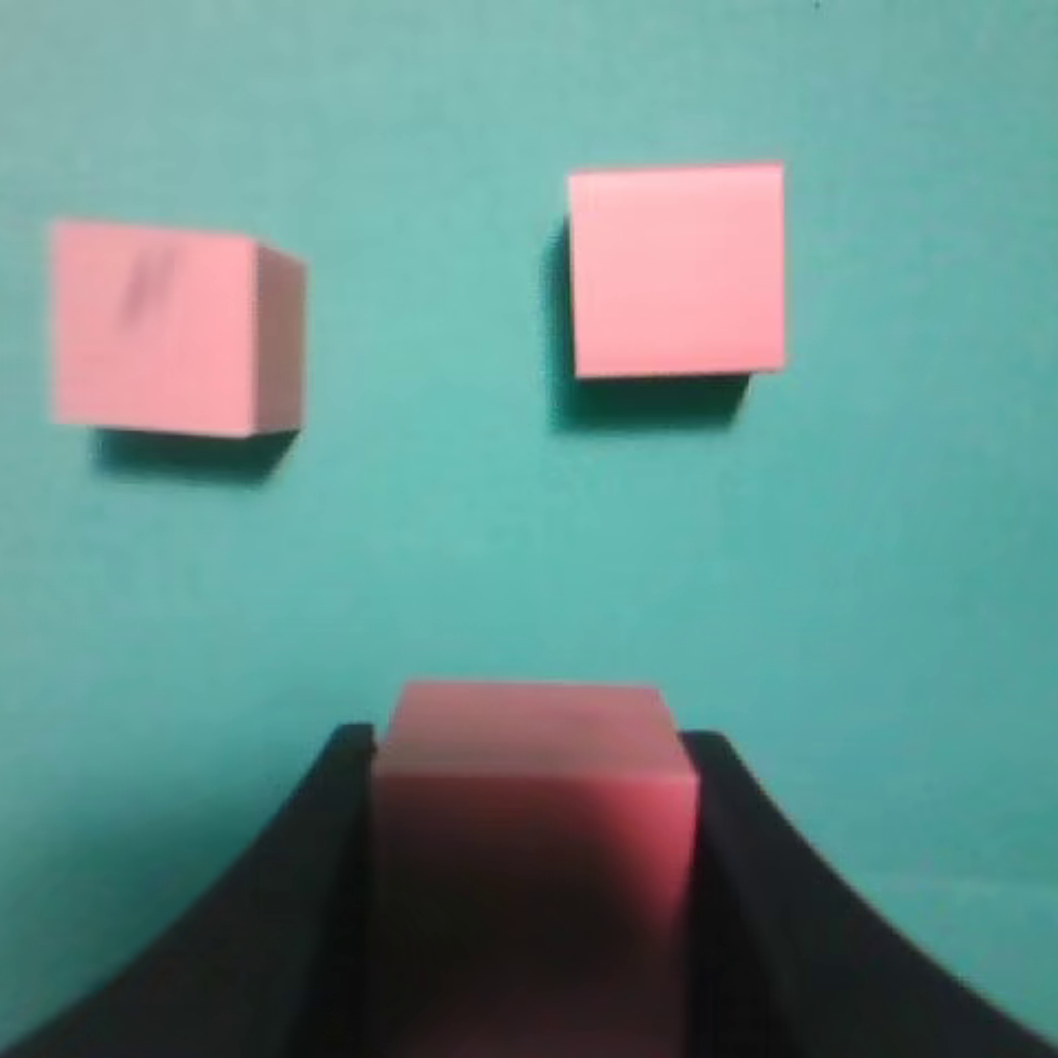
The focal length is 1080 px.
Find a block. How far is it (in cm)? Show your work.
Position in the image: (535, 807)
Endpoints: (372, 871), (688, 871)
Apparent size = 688 − 372 = 316 px
True size ≈ 2.7 cm
Depth = focal length × true size ÷ apparent size = 1080 × 2.7 ÷ 316 = 9.2 cm
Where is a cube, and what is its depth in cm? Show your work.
Position in the image: (177, 321)
Endpoints: (53, 325), (302, 333)
Apparent size = √((302 − 53)² + (333 − 325)²) = 249 px
True size ≈ 4.1 cm
Depth = focal length × true size ÷ apparent size = 1080 × 4.1 ÷ 249 = 17.8 cm
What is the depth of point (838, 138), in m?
0.187
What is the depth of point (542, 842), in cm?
9.5
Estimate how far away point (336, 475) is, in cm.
20.2
